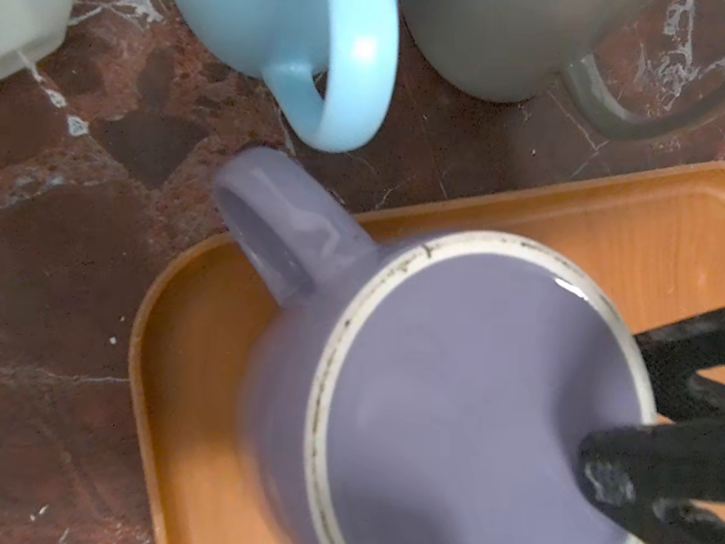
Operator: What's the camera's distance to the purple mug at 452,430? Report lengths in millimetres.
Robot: 99 millimetres
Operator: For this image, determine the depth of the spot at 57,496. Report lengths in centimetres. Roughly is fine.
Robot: 16 centimetres
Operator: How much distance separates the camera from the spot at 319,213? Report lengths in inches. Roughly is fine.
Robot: 5 inches
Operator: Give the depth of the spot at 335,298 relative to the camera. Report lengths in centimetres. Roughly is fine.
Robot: 10 centimetres
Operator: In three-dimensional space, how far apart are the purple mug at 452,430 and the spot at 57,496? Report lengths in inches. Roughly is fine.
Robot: 5 inches
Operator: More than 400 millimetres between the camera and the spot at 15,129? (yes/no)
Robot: no
